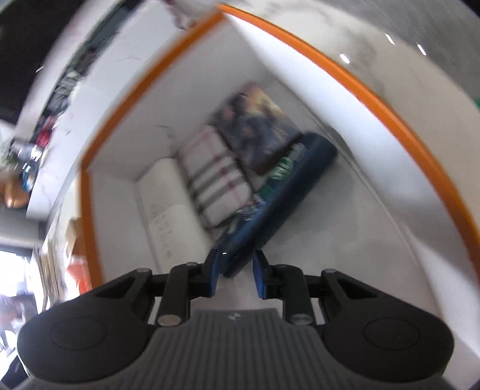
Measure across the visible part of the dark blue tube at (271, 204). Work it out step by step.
Actual span ≈ 3.1 cm
Opposite edges: (257, 192), (287, 217)
Span in pixels = √((287 - 257)² + (217 - 192)²) = 39 px
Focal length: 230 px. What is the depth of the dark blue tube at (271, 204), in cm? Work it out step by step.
Distance from the camera = focal length × actual span / span in pixels = 230 × 3.1 / 39 = 18.3 cm
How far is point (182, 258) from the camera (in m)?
0.207
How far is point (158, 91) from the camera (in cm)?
17.8
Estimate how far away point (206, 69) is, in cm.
18.1
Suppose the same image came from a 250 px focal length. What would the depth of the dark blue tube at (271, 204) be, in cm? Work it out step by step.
Distance from the camera = focal length × actual span / span in pixels = 250 × 3.1 / 39 = 19.9 cm
